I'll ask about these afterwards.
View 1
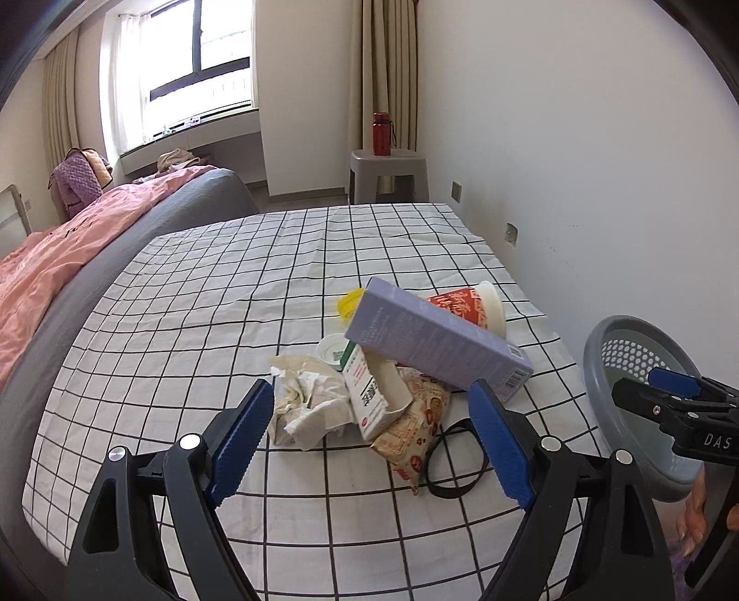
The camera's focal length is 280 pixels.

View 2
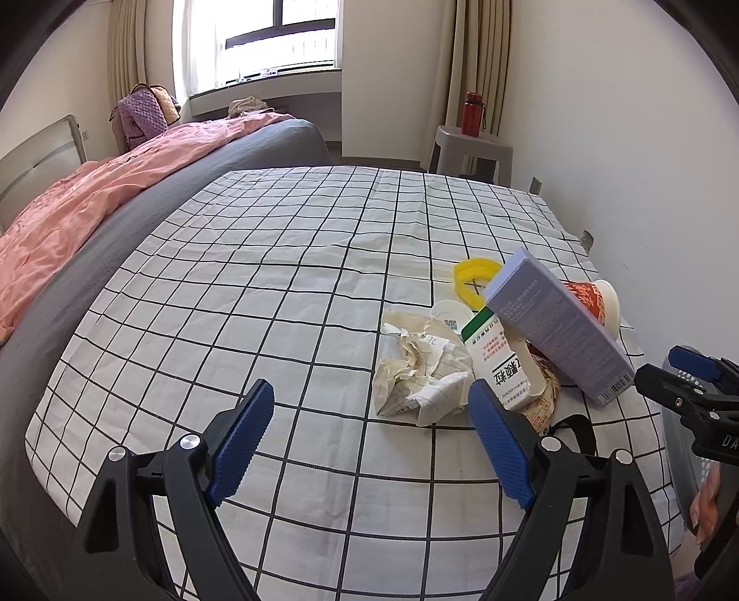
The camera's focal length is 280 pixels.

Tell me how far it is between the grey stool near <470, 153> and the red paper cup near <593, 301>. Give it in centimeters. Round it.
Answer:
91 cm.
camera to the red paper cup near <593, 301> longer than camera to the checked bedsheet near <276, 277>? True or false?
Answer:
False.
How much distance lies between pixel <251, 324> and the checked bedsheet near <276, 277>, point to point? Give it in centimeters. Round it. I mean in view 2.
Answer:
7 cm.
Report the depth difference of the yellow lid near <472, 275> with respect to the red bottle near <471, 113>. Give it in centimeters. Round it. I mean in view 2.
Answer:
-54 cm.
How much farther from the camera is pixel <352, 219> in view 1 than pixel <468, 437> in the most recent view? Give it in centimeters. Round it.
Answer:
36 cm.
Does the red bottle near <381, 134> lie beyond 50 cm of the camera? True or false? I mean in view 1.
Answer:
True.
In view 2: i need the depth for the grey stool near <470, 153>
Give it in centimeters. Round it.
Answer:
87 cm.
